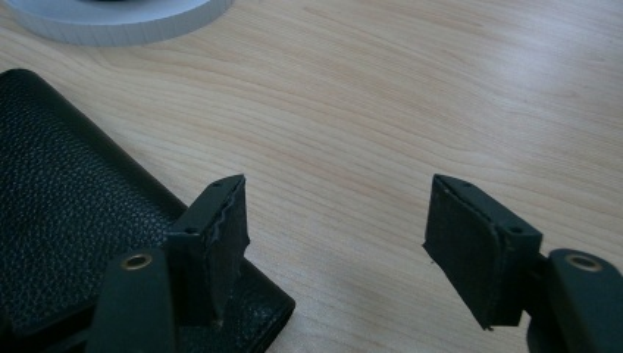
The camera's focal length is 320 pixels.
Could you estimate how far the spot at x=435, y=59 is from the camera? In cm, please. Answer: 23.3
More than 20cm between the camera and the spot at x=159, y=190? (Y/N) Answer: N
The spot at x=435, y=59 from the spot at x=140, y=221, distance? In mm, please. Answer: 217
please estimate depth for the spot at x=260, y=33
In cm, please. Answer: 23.3
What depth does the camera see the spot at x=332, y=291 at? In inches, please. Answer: 5.2
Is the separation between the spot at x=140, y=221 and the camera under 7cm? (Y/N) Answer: N
